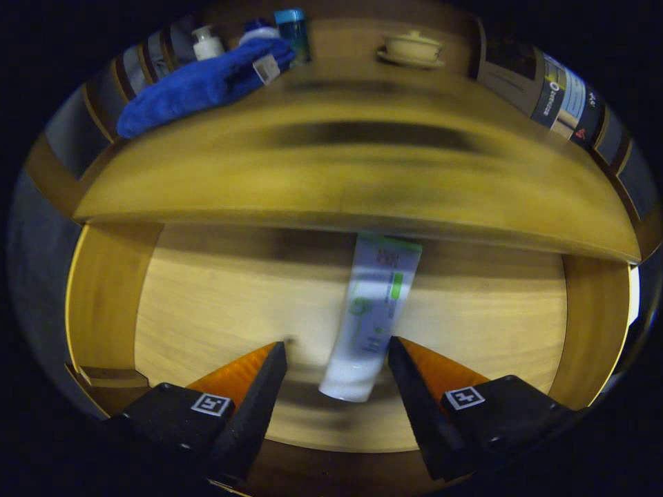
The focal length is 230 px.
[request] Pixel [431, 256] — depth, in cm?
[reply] Maybe 18.1 cm.
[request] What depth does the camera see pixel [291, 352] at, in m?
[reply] Maybe 0.167 m.
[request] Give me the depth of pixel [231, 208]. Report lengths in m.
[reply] Approximately 0.090 m.
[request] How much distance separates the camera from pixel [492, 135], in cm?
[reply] Looks like 10.1 cm.
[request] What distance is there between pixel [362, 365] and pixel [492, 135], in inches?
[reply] Best guess: 8.1 in.
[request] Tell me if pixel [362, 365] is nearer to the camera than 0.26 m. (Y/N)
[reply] Y
